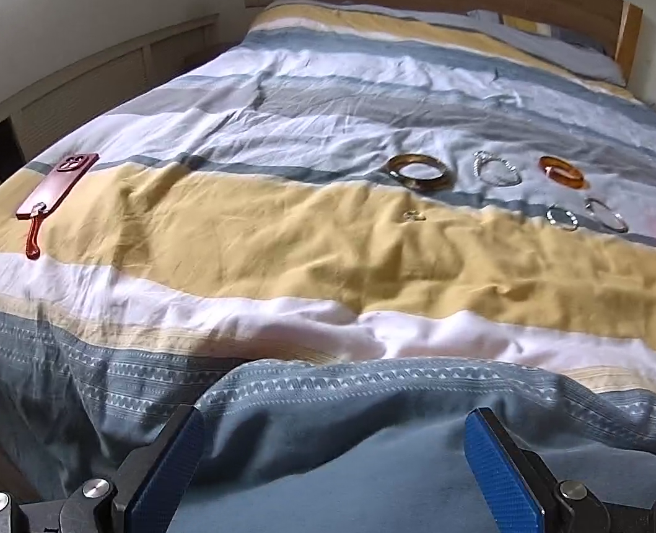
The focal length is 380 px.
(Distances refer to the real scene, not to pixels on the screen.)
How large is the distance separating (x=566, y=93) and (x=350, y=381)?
1170 mm

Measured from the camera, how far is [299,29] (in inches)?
49.22

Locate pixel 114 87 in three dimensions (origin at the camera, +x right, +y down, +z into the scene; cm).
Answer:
(-86.8, -76.1, 127.4)

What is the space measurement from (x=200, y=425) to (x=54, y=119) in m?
1.420

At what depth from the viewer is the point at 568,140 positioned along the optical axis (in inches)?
23.31

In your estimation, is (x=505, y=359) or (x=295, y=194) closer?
(x=505, y=359)

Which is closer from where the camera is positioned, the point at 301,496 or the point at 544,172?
the point at 301,496

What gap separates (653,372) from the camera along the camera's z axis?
22.1 cm

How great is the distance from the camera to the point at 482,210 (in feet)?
1.262

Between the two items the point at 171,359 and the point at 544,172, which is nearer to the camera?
the point at 171,359

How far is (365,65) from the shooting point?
87.1 cm

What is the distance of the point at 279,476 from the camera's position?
0.639ft

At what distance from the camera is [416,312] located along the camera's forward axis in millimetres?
286

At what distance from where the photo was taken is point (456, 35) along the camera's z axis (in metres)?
1.278

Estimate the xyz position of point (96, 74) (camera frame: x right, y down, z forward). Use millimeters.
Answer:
(-891, -775, 1154)

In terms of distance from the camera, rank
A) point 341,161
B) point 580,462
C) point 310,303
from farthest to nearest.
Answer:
point 341,161 > point 310,303 > point 580,462

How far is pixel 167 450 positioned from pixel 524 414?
191 millimetres

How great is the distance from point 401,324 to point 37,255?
0.382m

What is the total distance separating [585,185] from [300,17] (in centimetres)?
133.0

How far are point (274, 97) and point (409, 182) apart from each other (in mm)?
367

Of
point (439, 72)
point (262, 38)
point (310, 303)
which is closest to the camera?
point (310, 303)

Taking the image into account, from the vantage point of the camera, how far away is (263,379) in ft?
0.744

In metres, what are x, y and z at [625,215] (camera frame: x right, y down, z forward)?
(0.412, -0.084, 0.412)
